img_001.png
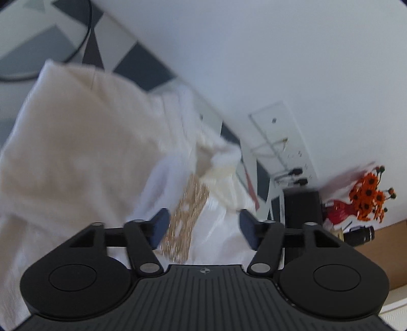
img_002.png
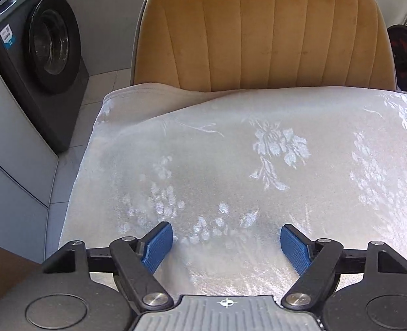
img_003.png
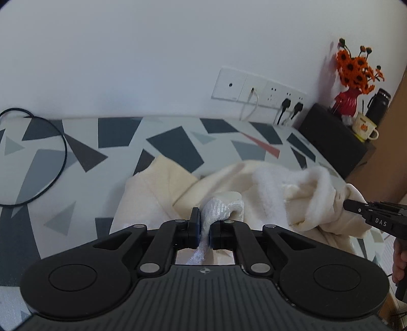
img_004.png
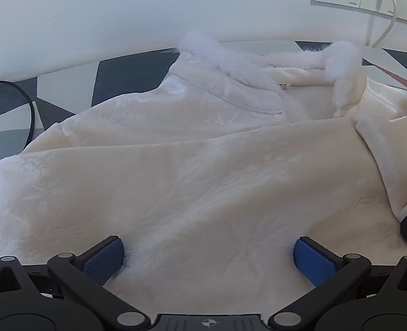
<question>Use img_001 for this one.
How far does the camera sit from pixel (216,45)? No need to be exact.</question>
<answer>30 cm</answer>
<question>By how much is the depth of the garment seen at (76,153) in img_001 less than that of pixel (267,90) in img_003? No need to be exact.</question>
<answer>43 cm</answer>
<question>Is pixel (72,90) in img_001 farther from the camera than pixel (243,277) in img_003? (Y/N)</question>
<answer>Y</answer>
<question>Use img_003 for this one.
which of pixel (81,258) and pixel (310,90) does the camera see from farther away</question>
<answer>pixel (310,90)</answer>
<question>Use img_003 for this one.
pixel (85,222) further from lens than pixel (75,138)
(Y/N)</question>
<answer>N</answer>
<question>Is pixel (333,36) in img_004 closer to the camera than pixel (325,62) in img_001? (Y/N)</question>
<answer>N</answer>
